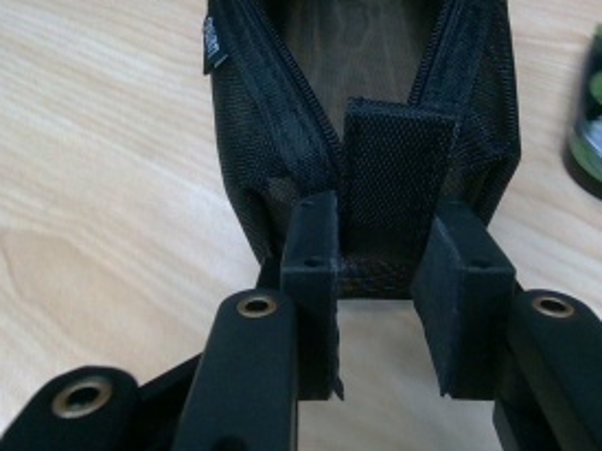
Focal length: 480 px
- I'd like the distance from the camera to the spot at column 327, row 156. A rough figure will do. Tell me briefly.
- Close to 9 centimeters.
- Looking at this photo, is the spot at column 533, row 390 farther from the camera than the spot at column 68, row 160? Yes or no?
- No
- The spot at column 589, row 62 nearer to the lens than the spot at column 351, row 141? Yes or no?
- No
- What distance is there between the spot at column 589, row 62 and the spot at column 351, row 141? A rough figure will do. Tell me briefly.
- About 17 centimeters apart.
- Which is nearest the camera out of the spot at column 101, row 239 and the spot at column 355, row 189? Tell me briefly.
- The spot at column 355, row 189, it seems.
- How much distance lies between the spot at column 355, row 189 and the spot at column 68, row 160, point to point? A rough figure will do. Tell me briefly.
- Roughly 15 centimeters in a straight line.
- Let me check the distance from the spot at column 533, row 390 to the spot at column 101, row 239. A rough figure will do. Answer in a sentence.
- That's roughly 15 centimeters.
